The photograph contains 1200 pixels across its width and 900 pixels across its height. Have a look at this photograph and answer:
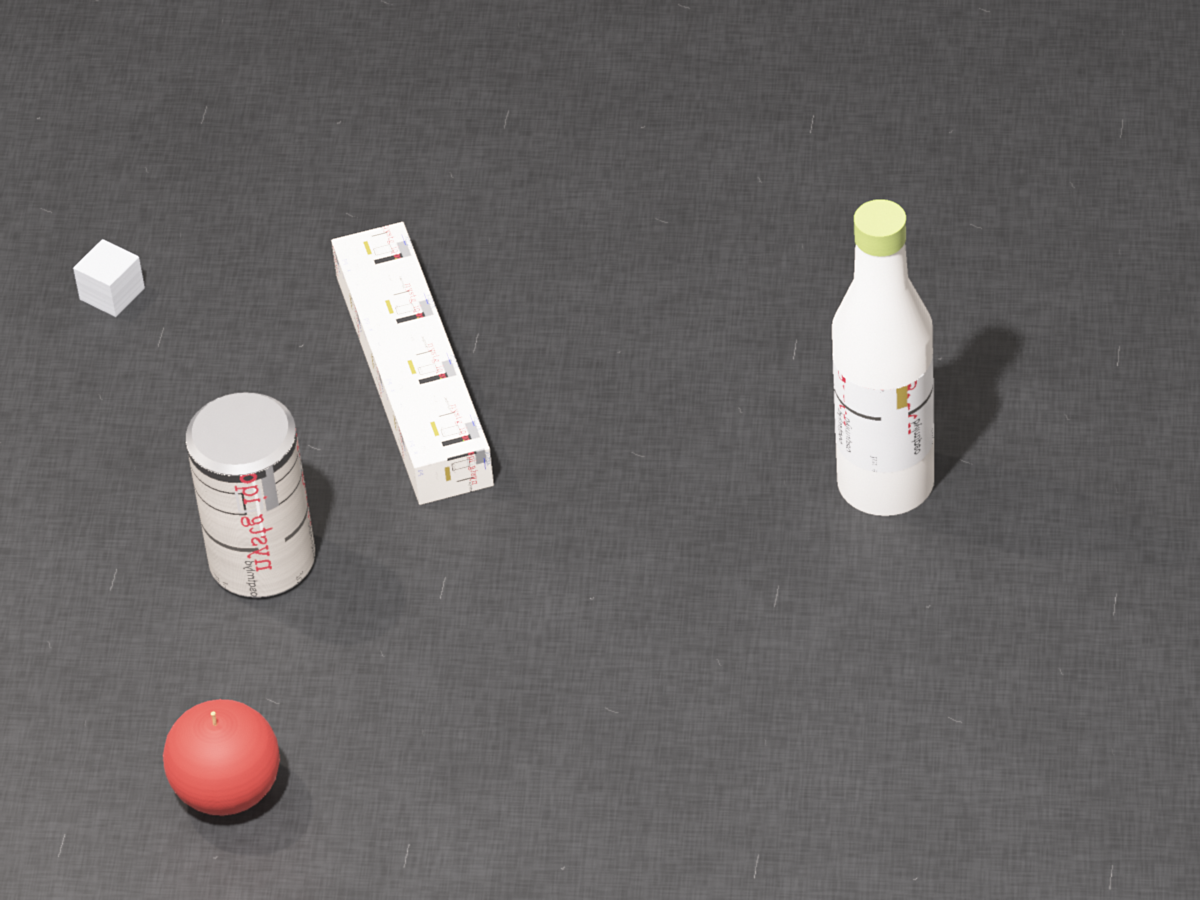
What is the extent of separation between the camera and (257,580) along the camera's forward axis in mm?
2922

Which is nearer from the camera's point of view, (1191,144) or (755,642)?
(755,642)

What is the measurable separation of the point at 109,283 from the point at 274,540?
0.896ft

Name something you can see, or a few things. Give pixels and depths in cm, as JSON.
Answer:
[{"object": "can", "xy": [251, 494], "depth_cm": 286.3}, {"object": "cube", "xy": [109, 278], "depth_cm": 308.7}]

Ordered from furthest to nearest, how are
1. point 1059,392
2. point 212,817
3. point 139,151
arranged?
point 139,151 → point 1059,392 → point 212,817

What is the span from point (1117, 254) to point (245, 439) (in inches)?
23.77

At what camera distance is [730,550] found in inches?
115.82

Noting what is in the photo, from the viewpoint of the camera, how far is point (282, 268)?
3126mm

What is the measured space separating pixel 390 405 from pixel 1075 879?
54.5cm

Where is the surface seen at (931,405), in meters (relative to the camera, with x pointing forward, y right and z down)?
(2.909, 0.201, -0.027)

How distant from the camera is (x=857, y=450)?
291.7cm

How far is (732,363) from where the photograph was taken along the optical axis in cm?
304.6

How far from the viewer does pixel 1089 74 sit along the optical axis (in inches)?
126.07

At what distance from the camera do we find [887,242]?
279.6 centimetres

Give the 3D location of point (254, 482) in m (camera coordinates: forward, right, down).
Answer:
(2.856, -0.206, 0.019)

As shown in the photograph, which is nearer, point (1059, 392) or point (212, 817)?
point (212, 817)

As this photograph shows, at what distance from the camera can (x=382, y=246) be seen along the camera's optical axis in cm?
308.3

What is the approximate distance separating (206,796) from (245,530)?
7.15 inches
